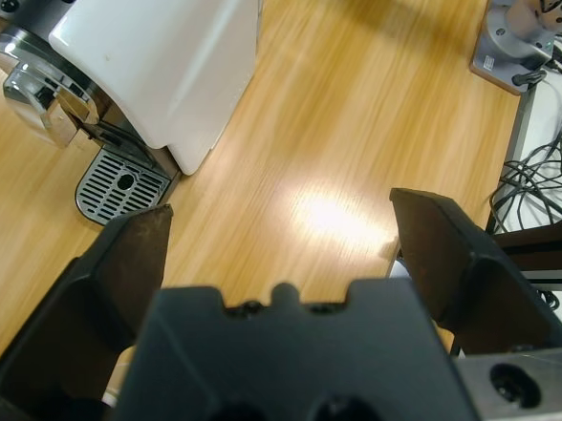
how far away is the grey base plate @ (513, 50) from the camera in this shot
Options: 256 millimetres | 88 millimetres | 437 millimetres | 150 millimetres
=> 437 millimetres
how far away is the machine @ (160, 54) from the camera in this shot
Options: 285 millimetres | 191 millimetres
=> 191 millimetres
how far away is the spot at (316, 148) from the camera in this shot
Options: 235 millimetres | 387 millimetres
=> 387 millimetres
